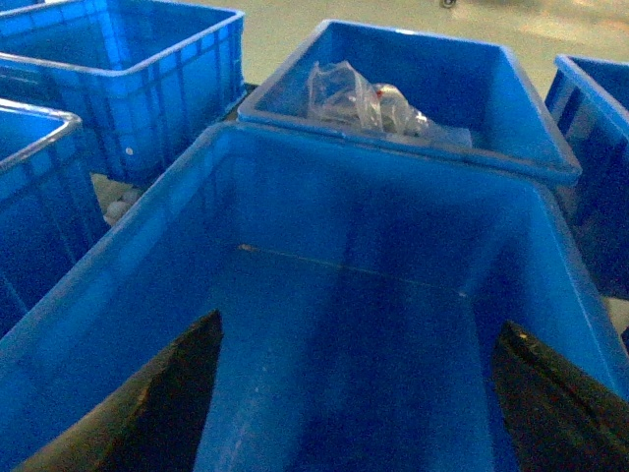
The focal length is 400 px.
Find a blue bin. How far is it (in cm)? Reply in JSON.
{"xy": [366, 270], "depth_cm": 47.1}
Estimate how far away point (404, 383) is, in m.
0.373
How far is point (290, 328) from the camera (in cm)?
41.1
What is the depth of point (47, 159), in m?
0.351
